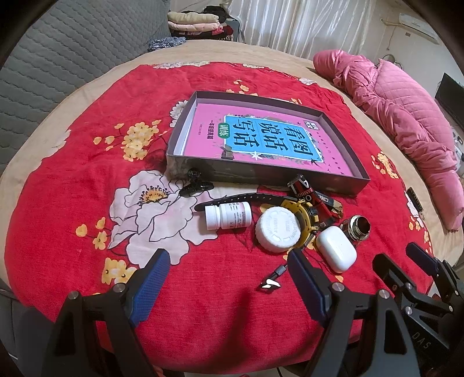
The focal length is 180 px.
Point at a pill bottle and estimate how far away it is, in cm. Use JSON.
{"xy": [229, 215], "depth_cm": 17.7}
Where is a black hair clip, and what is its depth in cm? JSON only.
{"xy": [197, 185], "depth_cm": 20.7}
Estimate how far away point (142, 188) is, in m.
0.190
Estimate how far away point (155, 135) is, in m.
0.271
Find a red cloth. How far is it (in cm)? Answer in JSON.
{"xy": [210, 321], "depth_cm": 13.0}
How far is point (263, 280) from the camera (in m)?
0.161
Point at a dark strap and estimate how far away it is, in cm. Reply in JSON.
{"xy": [252, 197], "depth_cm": 20.1}
